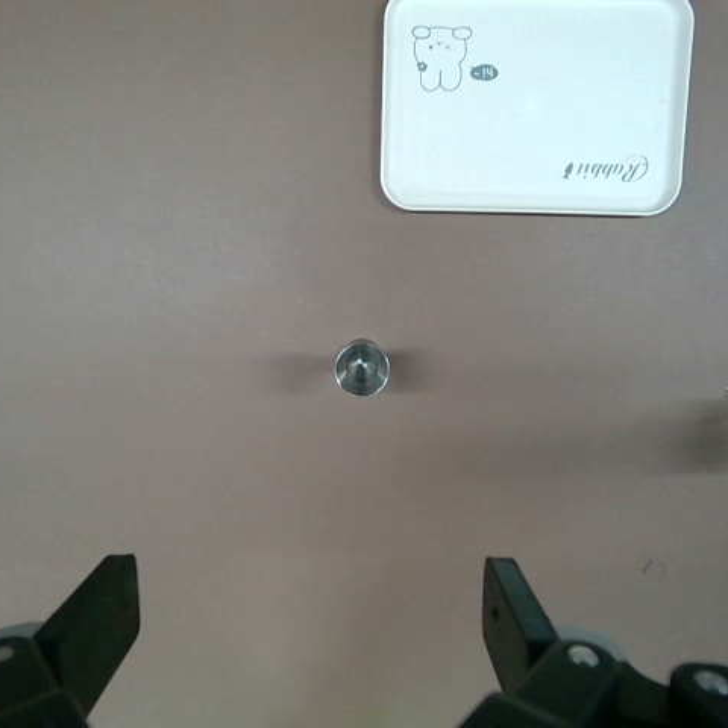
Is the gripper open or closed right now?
The gripper is open, with its two black fingers spread wide apart.
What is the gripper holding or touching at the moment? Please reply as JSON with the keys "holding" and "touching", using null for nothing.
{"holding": null, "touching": null}
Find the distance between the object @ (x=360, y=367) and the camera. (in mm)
The object @ (x=360, y=367) sits about 616 mm away.
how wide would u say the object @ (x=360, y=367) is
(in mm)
It's about 60 mm across.
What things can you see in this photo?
There's a white tray with a cartoon drawing and lettering, a small round shiny metal object, and two black gripper fingers, all over a plain brownish surface.
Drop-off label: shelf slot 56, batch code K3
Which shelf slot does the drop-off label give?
The label gives shelf slot 56.
